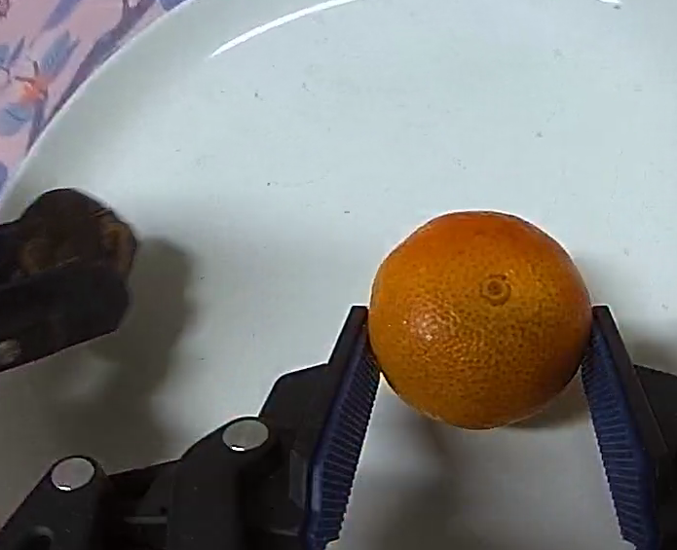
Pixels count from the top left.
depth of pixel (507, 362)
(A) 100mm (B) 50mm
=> A
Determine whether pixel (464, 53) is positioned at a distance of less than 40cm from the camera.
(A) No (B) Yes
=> B
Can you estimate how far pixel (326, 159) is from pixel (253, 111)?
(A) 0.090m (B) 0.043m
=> B
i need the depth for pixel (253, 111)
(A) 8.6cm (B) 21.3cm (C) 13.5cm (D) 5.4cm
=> B
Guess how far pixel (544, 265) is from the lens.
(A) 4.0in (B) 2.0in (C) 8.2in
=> A
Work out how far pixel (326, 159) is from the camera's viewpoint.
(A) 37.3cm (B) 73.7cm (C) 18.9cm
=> C
